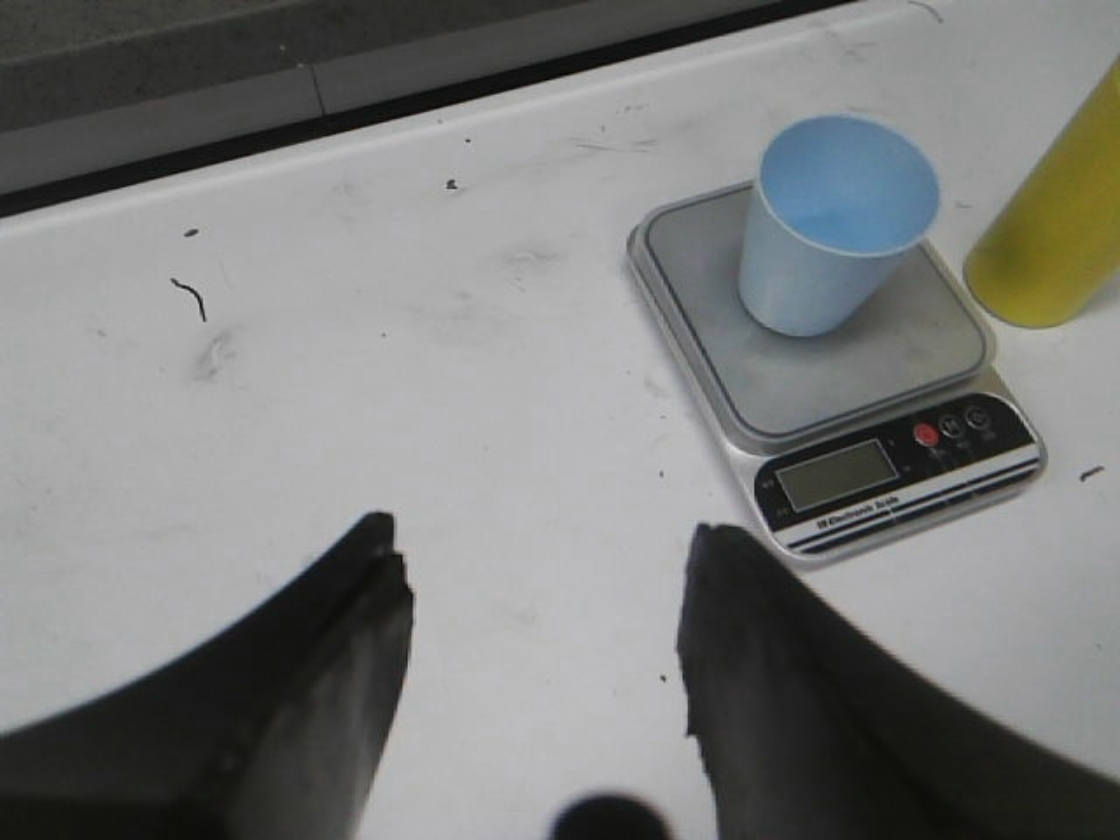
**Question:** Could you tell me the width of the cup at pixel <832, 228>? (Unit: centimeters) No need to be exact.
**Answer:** 7 cm

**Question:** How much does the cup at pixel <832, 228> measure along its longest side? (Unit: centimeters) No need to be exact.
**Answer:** 10 cm

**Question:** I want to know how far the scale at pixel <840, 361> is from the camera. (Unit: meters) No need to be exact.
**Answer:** 0.41 m

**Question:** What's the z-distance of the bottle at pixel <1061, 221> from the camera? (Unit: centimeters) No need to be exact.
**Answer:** 41 cm

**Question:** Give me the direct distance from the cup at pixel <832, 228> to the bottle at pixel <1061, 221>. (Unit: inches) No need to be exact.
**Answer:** 4 in

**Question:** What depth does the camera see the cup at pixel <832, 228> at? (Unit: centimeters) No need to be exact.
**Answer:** 40 cm

